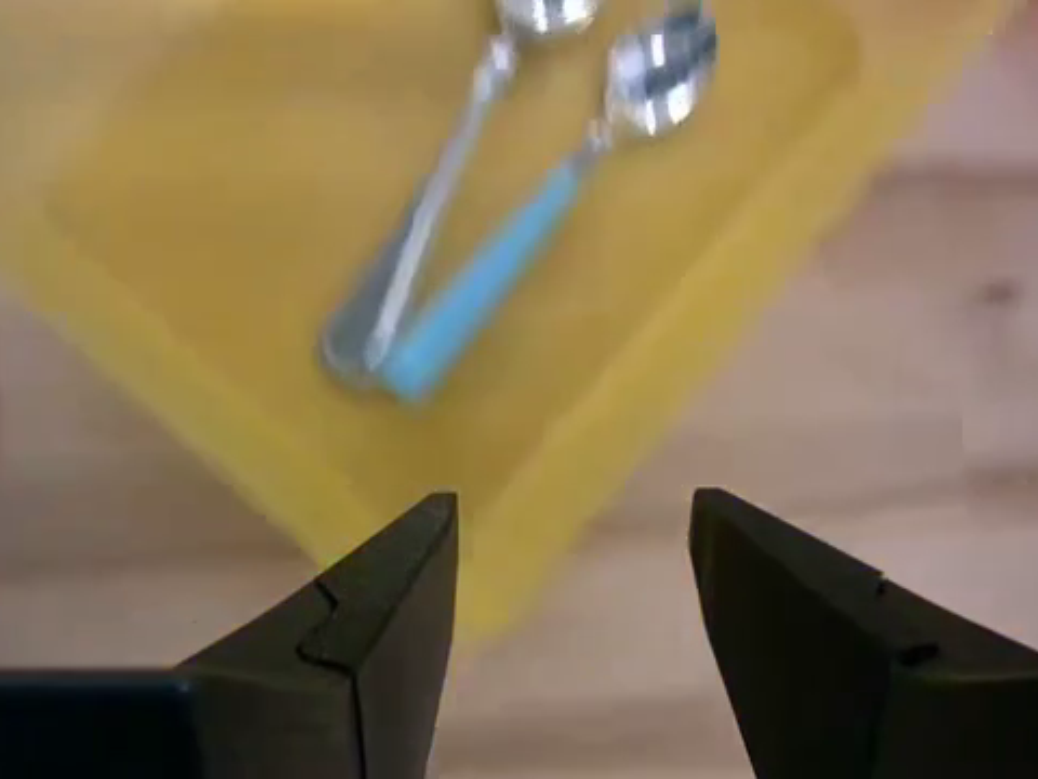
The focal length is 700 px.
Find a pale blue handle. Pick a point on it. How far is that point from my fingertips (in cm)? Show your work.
Where the fingertips would meet: pixel (579, 519), depth ≈ 11.0 cm
Pale blue handle: pixel (457, 312), depth ≈ 21.7 cm
Forward = object depth − fingertip depth = 21.7 − 11.0 = 10.7 cm
Right of the fingertips ≈ -2.8 cm
Down from the fingertips ≈ -4.5 cm
Distance = √(forward² + right² + down²) = √(10.7² + (-2.8)² + (-4.5)²) = 11.9 cm
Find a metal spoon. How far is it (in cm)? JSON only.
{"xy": [664, 55], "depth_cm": 22.5}
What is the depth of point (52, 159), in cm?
20.2
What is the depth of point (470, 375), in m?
0.218
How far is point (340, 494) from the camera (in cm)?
21.1
